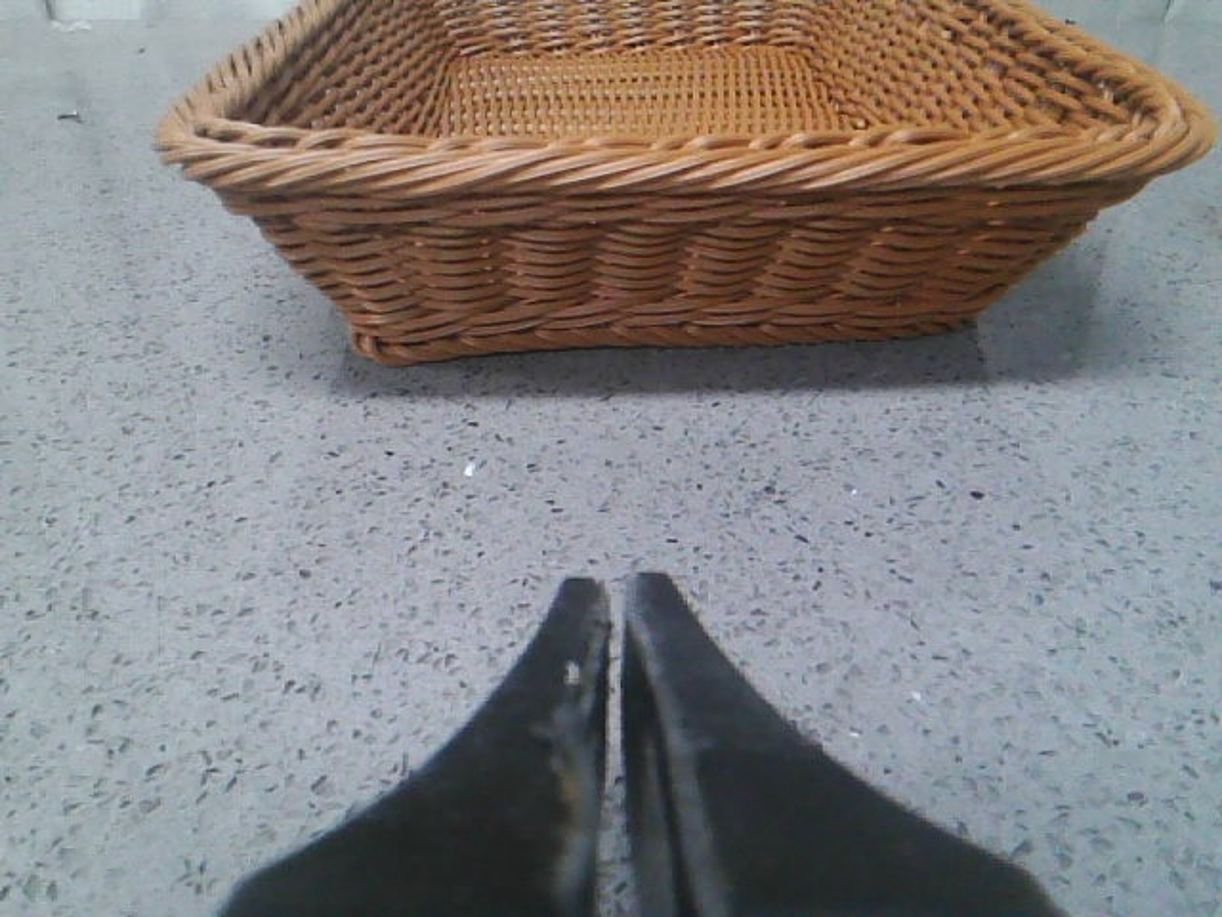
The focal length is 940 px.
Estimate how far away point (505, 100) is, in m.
0.410
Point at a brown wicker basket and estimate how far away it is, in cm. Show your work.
Location: (669, 230)
Edge pixels: (197, 182), (1150, 182)
Size in the image = 1150 - 197 = 953 px
Physical size: about 20.5 cm
Distance from the camera = focal length * physical size / size in the image = 940 * 20.5 / 953 = 20.2 cm
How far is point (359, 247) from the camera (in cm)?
21.7
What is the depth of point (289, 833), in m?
0.145
